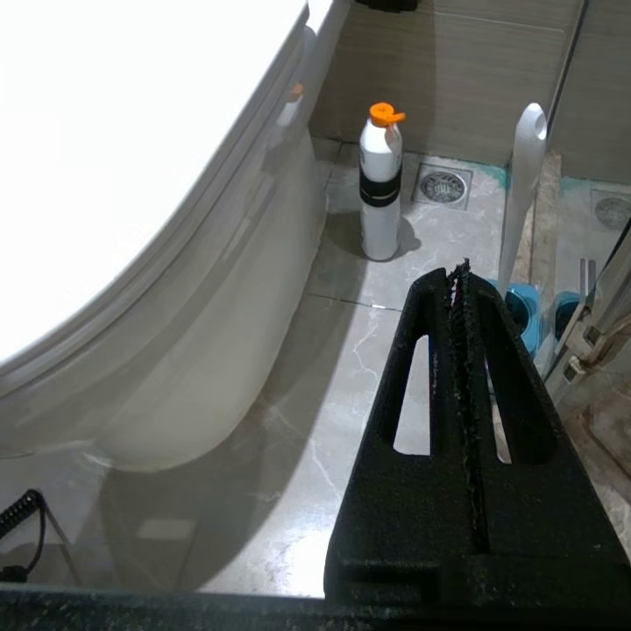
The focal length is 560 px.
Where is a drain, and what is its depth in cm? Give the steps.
Pixel: (441, 185)
Edge pixels: (420, 187), (465, 187)
Apparent size = 465 − 420 = 45 px
Actual size ≈ 8.1 cm
Depth = focal length × actual size / apparent size = 560 × 8.1 / 45 = 100.8 cm
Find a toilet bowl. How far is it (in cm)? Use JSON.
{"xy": [79, 202], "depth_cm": 37.7}
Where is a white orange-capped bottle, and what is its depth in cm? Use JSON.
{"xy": [379, 145], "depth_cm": 71.7}
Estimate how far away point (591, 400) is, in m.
0.720
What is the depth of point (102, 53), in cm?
46.9
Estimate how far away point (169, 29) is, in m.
0.492
